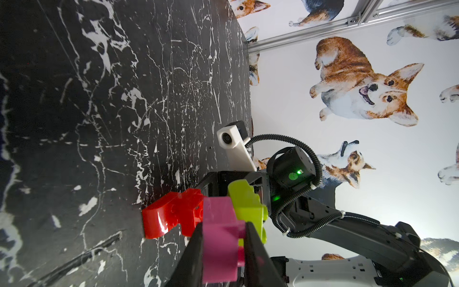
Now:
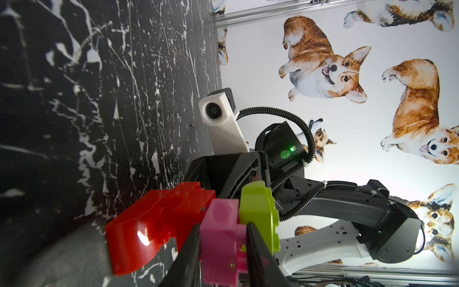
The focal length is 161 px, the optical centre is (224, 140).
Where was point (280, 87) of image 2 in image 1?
[312, 106]
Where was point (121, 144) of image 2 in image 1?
[157, 166]
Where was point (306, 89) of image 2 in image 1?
[339, 109]
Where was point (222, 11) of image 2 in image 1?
[255, 39]
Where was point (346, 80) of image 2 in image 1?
[389, 100]
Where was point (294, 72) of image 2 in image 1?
[326, 92]
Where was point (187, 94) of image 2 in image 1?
[208, 124]
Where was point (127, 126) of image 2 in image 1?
[161, 155]
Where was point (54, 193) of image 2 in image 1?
[125, 190]
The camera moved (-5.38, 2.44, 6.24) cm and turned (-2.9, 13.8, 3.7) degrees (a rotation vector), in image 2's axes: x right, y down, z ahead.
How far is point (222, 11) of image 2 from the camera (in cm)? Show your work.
Same point in image 1: (255, 39)
Lens distortion: small, but non-square pixels can throw off triangulation
Depth by eye ≈ 66.1 cm
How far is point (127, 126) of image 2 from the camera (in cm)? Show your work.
Same point in image 1: (161, 155)
Lens distortion: small
With the camera's turn undone = (161, 155) rotated by (2.9, -13.8, -3.7) degrees = (112, 154)
Shift in y = 154 - 126 = 28 px
Pixels from centre = 154 - 140 = 14 px
Depth = (focal length × move down - pixels from centre × move ahead) / shift = (161 × 2.44 - 14 × 6.24) / 28 = (392.84 - 87.36) / 28 = 305.48 / 28 = 10.9 cm
